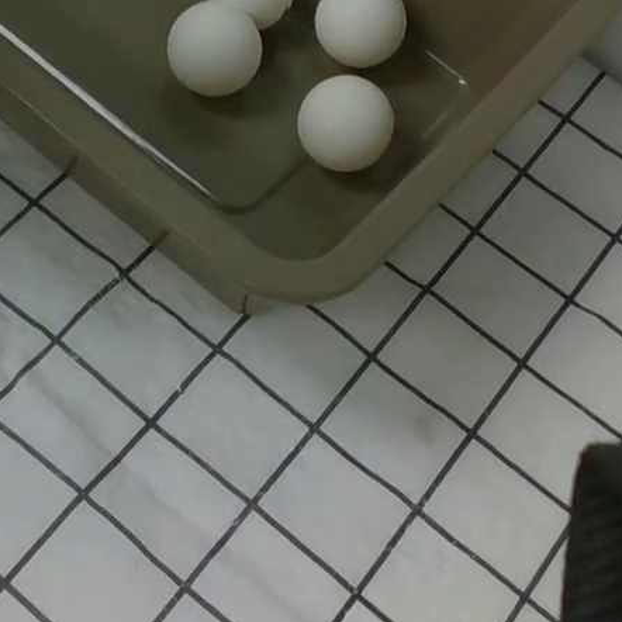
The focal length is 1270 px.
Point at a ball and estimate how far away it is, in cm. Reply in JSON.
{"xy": [346, 114], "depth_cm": 53.0}
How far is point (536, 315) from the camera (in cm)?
57.3
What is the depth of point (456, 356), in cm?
55.3
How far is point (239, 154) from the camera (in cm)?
55.8
